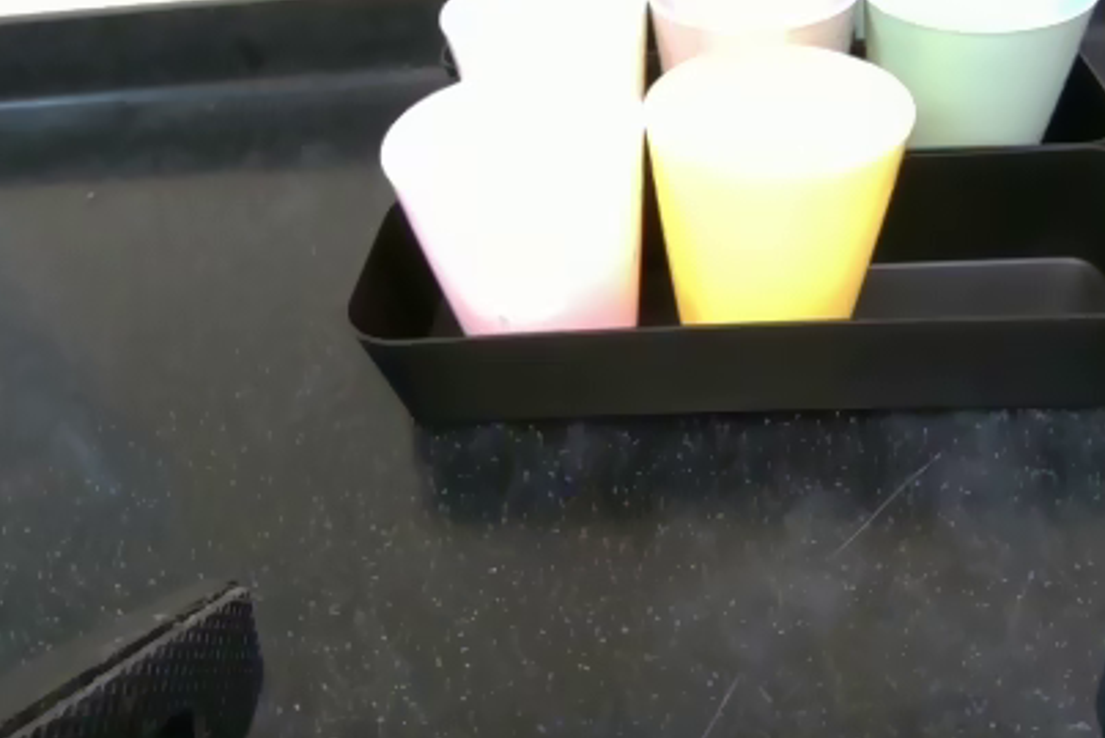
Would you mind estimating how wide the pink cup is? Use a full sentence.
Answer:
The width of the pink cup is 67 mm.
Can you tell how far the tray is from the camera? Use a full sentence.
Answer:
The depth of the tray is 315 mm.
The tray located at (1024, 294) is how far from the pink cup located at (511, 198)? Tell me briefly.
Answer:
Straight-line distance, the pink cup to the tray: 189 mm.
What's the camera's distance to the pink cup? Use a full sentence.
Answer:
From where the picture was taken, the pink cup is about 236 mm away.
